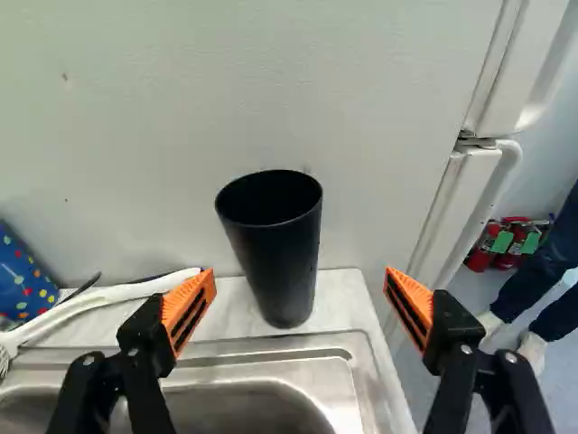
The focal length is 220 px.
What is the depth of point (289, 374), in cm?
22.3
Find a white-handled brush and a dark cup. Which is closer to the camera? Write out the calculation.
White-handled brush: at (100, 298), depth ≈ 27.8 cm
Dark cup: at (275, 253), depth ≈ 16.5 cm
Compare the depths: 16.5 < 27.8
Answer: dark cup
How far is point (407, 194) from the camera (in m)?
0.254
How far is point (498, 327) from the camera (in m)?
1.064
